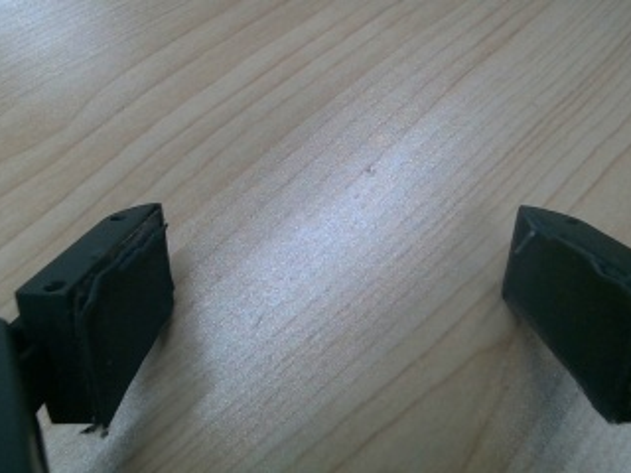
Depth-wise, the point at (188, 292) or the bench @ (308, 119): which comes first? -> The point at (188, 292).
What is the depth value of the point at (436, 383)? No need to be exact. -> Approximately 10 cm.
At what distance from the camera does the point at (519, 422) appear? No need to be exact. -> Approximately 9 cm.
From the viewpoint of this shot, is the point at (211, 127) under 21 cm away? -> Yep.
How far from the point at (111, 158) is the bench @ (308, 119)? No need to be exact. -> Approximately 6 cm.
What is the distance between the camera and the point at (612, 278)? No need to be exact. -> Approximately 7 cm.
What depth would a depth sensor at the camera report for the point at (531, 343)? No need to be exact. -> Approximately 10 cm.
